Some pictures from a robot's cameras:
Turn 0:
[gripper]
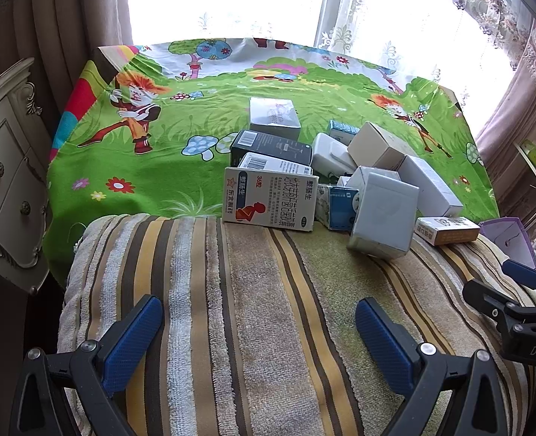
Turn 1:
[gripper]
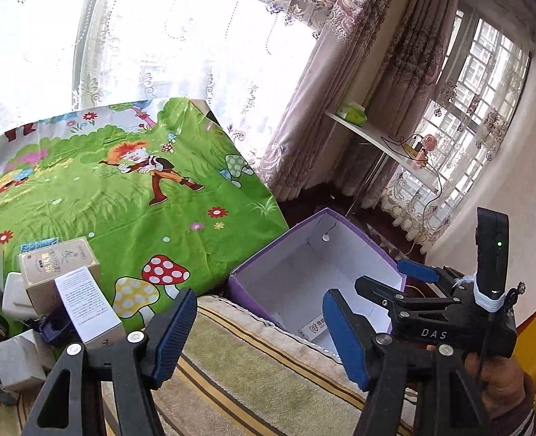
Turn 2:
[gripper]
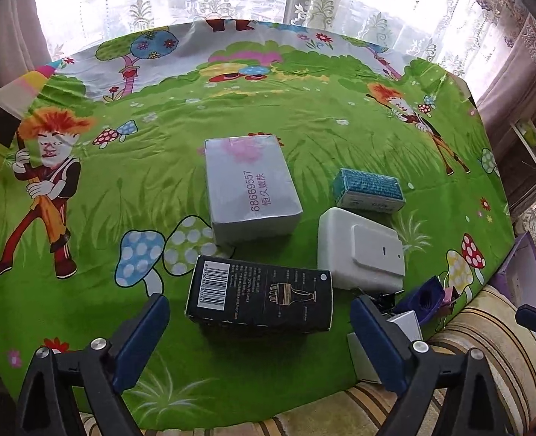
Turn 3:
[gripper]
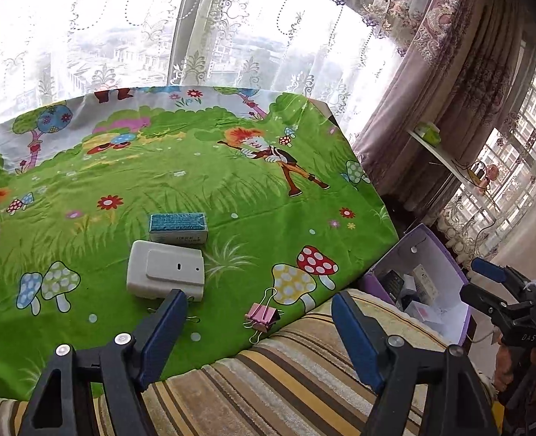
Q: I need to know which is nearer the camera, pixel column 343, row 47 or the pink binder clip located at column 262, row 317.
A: the pink binder clip located at column 262, row 317
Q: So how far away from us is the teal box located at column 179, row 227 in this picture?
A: 252 millimetres
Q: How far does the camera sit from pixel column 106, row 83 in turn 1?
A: 478 millimetres
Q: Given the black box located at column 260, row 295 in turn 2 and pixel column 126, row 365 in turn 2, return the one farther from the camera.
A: the black box located at column 260, row 295 in turn 2
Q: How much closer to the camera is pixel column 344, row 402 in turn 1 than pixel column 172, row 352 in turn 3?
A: 51 millimetres
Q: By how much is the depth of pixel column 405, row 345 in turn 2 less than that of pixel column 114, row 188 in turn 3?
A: 232 millimetres
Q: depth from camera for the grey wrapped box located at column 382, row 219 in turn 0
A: 115 millimetres
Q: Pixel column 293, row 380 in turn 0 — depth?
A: 78 millimetres
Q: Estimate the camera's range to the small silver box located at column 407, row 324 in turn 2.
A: 125 millimetres
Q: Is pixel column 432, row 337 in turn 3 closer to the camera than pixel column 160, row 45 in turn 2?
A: yes
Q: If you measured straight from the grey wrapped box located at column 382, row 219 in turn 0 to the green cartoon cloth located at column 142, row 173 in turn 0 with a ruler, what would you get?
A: 255 millimetres
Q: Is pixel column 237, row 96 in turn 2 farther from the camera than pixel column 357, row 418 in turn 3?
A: yes
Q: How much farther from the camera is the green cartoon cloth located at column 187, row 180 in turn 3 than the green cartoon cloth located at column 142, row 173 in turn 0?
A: 109 millimetres
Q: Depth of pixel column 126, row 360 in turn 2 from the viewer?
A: 60 millimetres
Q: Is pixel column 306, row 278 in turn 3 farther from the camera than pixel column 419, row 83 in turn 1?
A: no
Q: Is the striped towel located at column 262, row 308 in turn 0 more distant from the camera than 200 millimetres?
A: no
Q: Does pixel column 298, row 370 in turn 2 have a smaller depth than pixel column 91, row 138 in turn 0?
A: yes
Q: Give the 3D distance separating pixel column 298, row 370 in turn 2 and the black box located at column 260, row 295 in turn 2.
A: 72 millimetres
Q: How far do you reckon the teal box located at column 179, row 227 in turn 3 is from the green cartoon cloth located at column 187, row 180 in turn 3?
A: 128 millimetres
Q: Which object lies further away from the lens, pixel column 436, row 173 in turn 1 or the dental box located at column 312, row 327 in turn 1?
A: pixel column 436, row 173 in turn 1
